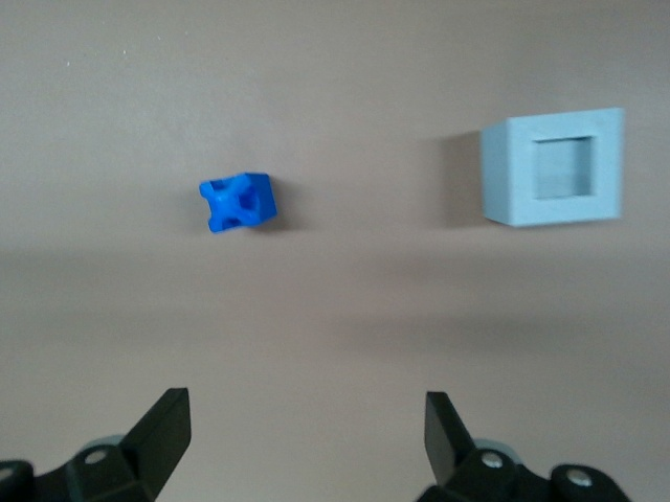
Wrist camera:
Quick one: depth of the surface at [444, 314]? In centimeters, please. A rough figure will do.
44 centimeters
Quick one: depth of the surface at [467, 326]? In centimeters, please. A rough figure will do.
44 centimeters
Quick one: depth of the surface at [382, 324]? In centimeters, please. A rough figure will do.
44 centimeters
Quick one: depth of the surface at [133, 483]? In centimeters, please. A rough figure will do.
8 centimeters
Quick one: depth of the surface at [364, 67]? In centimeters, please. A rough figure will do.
40 centimeters
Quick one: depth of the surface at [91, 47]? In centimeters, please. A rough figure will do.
40 centimeters
